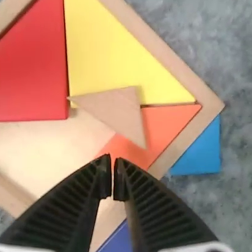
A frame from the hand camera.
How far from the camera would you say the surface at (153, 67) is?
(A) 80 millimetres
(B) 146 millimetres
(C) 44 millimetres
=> (B) 146 millimetres
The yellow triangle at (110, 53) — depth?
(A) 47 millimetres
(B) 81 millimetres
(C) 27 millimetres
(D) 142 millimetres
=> (D) 142 millimetres
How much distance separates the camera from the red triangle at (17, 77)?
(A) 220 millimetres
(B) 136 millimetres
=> (B) 136 millimetres
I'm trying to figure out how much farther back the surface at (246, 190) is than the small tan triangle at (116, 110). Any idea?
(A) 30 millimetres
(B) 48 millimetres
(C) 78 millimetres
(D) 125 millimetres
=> (A) 30 millimetres
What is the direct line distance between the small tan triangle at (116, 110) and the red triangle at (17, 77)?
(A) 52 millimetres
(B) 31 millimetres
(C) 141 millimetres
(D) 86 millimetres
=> (A) 52 millimetres
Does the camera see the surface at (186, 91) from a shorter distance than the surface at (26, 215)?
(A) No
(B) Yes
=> (A) No
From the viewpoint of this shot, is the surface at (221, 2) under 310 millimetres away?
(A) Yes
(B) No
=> (A) Yes
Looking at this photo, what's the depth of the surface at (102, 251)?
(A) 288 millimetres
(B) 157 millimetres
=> (B) 157 millimetres
